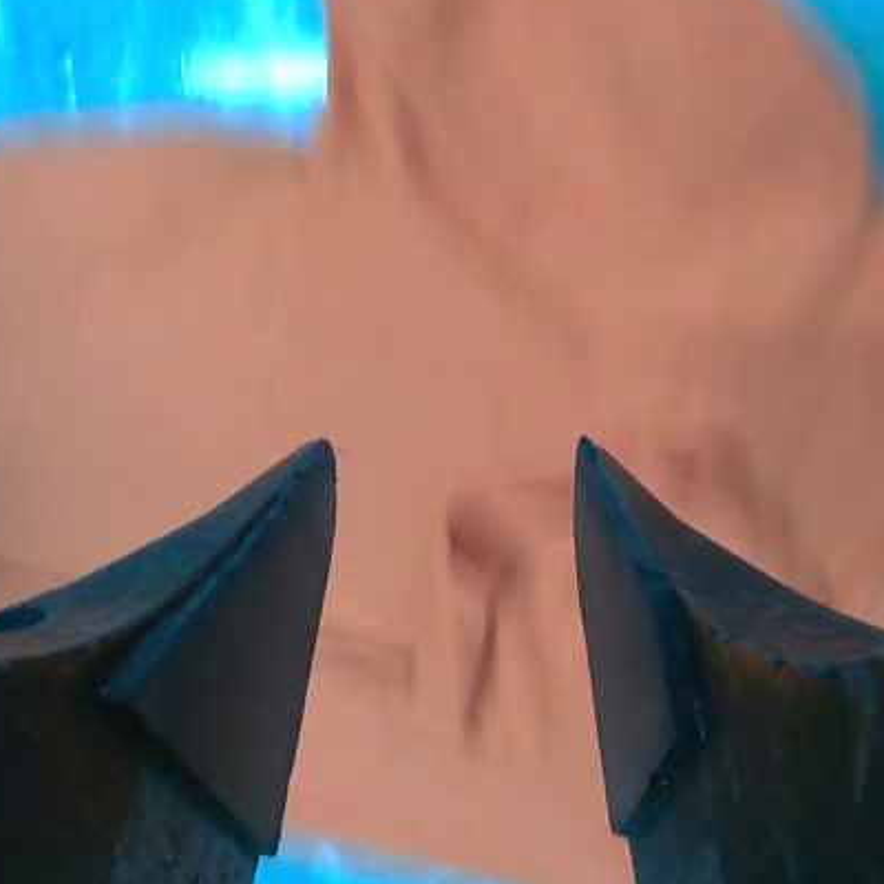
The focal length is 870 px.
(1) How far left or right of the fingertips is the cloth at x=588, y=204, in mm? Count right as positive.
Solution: +39
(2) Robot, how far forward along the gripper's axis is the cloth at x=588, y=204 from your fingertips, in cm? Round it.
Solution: 14
